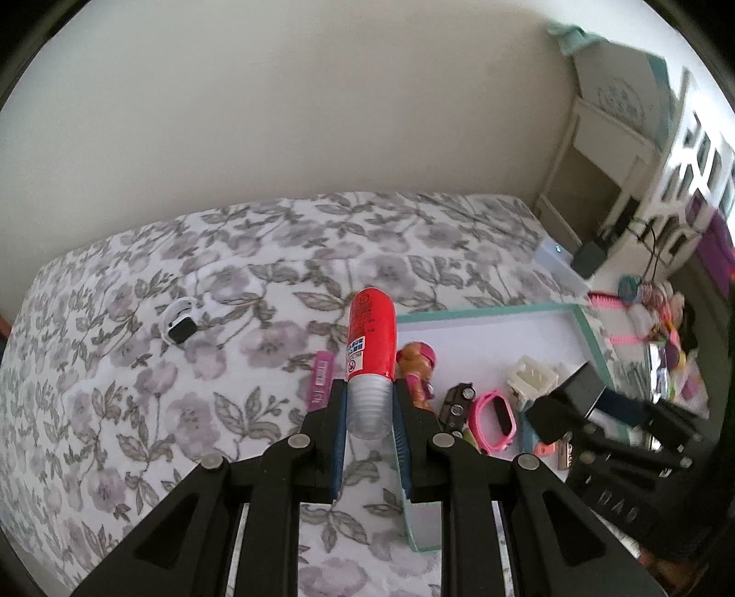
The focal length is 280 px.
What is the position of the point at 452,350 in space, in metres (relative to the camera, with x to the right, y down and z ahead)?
(0.097, 0.039, 0.305)

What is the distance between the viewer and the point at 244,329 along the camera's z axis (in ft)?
1.017

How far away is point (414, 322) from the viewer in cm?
30.4

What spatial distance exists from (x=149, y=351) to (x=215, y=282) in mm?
131

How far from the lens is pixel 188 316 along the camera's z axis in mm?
284

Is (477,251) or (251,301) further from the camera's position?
(477,251)

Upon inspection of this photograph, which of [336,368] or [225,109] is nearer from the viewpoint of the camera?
[336,368]

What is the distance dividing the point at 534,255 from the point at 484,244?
0.315ft

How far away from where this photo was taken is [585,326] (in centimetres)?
30.7

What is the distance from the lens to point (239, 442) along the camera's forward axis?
239 millimetres

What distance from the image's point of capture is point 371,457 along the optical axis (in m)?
0.241

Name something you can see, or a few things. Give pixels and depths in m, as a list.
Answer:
- red glue stick [371,342]: 0.125 m

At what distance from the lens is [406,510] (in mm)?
192

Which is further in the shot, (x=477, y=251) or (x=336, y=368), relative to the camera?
(x=477, y=251)

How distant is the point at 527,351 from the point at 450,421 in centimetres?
15.4

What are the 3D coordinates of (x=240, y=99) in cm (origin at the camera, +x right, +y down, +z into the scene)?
(-20.6, -35.4, 32.8)

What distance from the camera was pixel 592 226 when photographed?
590 mm

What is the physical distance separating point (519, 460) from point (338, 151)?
1.669 feet
